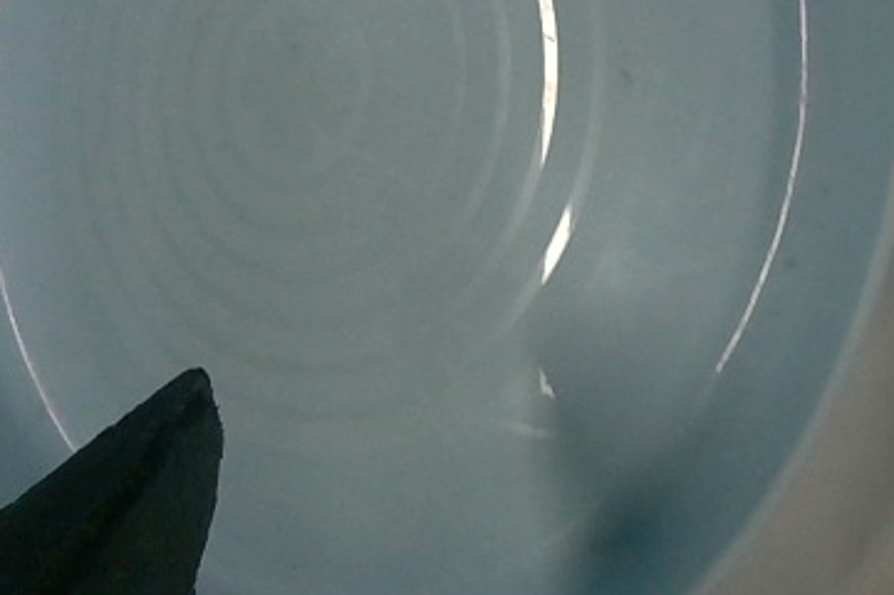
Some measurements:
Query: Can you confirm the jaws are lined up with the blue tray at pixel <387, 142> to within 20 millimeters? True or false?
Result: False
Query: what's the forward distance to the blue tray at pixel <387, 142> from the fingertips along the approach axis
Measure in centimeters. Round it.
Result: 5 centimeters
